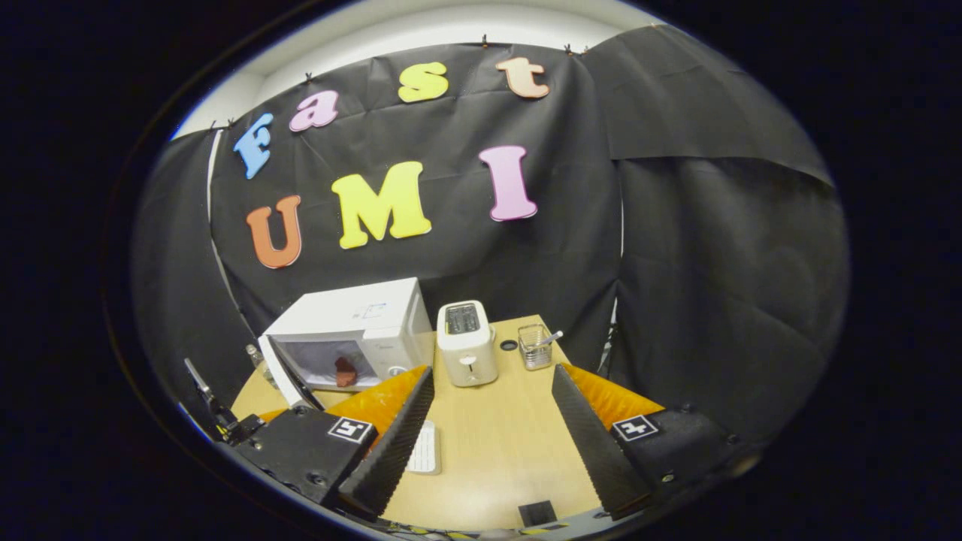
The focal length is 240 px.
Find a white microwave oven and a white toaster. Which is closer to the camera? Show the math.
White microwave oven: at (362, 325), depth ≈ 44.9 cm
White toaster: at (466, 333), depth ≈ 55.1 cm
Depths: 44.9 < 55.1
Closer to the camera: white microwave oven
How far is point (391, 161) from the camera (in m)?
0.736
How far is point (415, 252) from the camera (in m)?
0.844
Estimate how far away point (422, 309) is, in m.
0.676
